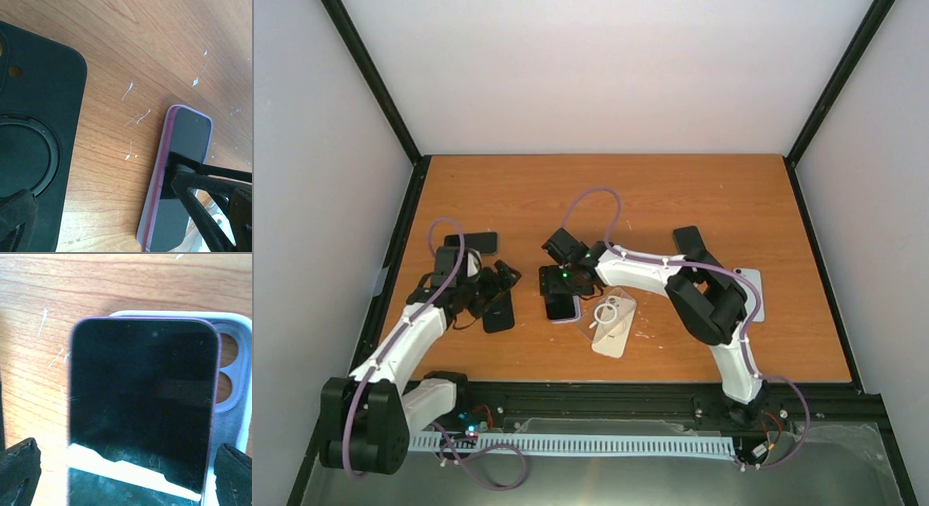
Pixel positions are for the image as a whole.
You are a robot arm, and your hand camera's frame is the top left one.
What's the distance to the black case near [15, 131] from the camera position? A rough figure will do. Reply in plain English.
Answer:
In camera coordinates, the black case near [15, 131] has a depth of 12 cm.
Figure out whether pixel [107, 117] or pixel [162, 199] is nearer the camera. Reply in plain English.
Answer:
In the comparison between pixel [162, 199] and pixel [107, 117], the closer to the camera is pixel [107, 117].
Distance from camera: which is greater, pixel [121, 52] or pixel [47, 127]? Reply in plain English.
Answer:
Comparing pixel [47, 127] and pixel [121, 52], the more distant object is pixel [121, 52].
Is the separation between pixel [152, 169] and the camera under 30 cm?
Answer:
Yes
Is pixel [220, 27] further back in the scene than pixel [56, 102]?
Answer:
Yes
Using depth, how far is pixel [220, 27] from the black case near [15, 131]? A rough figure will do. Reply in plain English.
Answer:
As the crow flies, pixel [220, 27] to the black case near [15, 131] is 26 cm.
